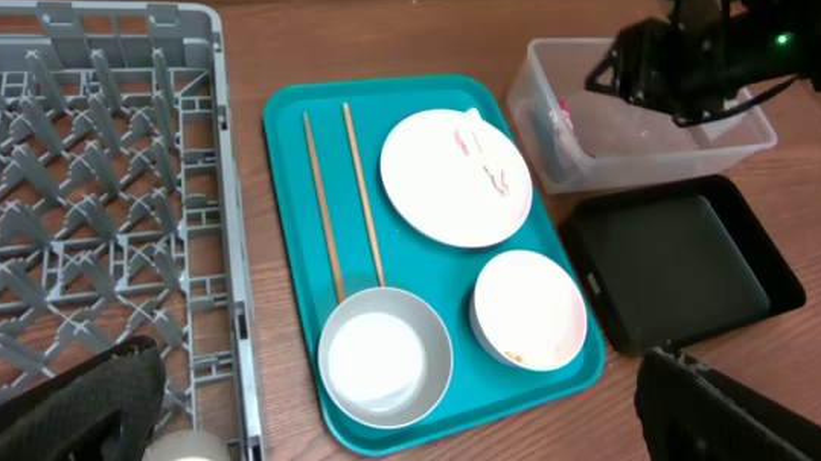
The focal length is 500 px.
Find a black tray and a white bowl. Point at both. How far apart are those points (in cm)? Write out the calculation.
Black tray: pixel (683, 270), depth ~ 61.6 cm
White bowl: pixel (527, 314), depth ~ 51.9 cm
Difference across the image ~ 22.2 cm
Depth difference = 61.6 - 51.9 = 9.7 cm
Total distance = sqrt(difference across the image**2 + depth difference**2) = sqrt(22.2**2 + 9.7**2) = 24.2 cm
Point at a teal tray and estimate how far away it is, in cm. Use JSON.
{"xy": [497, 390], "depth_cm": 48.5}
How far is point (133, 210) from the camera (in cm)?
46.1
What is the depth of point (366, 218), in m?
0.54
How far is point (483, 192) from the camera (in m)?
0.59
